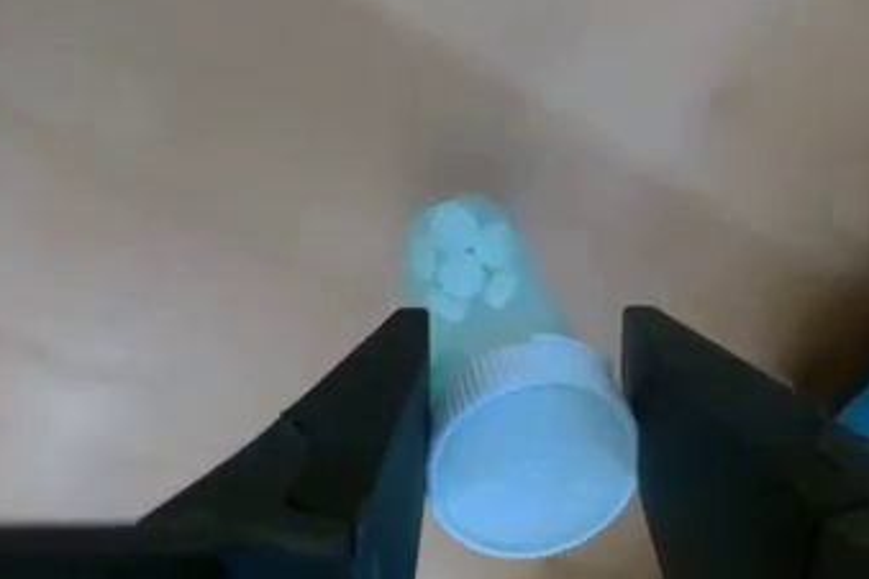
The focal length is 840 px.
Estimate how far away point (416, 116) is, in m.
0.148
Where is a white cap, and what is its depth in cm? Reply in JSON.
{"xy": [534, 421], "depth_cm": 9.3}
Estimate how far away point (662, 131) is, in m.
0.152
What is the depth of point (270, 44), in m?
0.141
